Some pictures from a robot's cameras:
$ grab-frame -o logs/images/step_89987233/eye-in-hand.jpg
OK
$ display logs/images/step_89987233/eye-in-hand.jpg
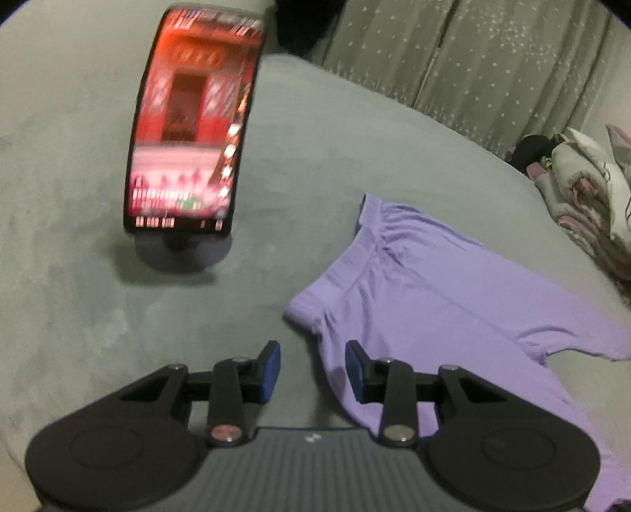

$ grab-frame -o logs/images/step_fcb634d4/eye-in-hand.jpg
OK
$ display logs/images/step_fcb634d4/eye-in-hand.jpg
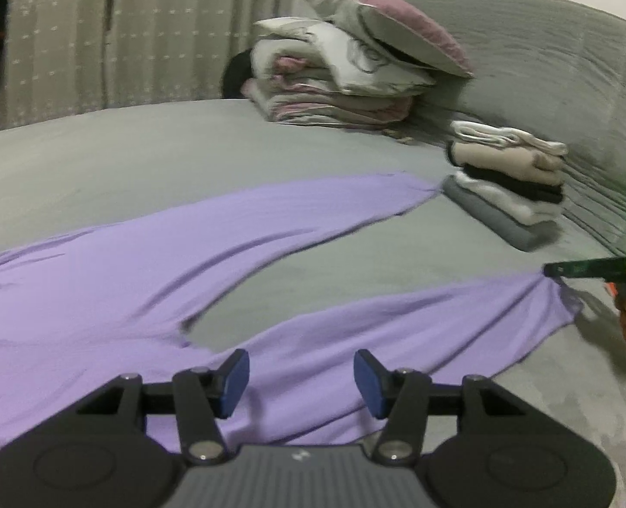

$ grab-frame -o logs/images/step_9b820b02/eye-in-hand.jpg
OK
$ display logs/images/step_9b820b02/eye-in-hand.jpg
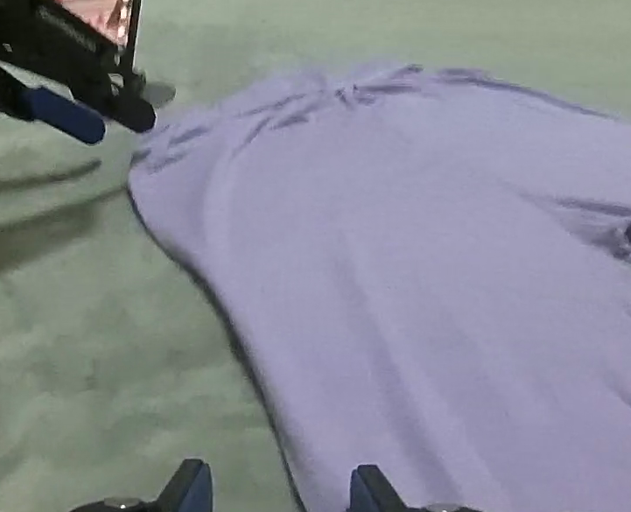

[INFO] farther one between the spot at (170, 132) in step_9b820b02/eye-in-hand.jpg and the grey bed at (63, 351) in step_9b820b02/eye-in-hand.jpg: The spot at (170, 132) in step_9b820b02/eye-in-hand.jpg
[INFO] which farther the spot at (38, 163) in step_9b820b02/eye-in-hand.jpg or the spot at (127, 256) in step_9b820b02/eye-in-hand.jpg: The spot at (38, 163) in step_9b820b02/eye-in-hand.jpg
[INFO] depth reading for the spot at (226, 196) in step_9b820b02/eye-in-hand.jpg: 13 inches
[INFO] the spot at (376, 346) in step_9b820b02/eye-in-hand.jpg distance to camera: 9 inches
